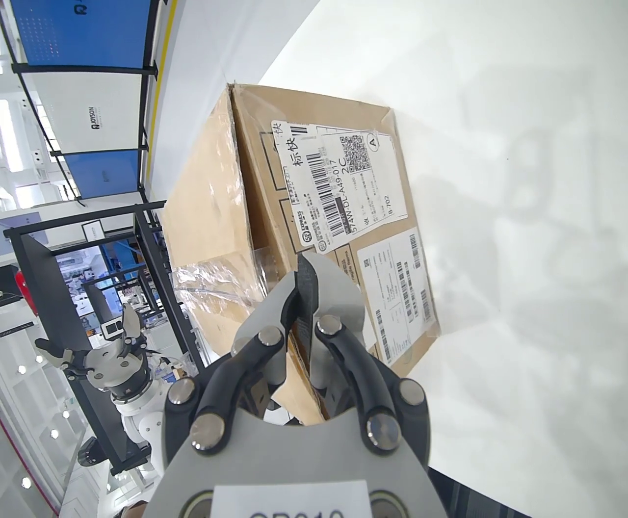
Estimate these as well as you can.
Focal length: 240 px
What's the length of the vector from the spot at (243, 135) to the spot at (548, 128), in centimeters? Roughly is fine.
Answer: 19 centimeters
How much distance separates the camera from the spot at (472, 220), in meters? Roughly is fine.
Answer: 0.20 meters
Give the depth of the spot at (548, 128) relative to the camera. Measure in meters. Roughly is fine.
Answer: 0.14 meters
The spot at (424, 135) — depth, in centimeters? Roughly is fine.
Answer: 20 centimeters
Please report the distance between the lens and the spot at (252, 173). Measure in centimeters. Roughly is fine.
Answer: 13 centimeters
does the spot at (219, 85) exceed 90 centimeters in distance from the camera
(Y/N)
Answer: Y
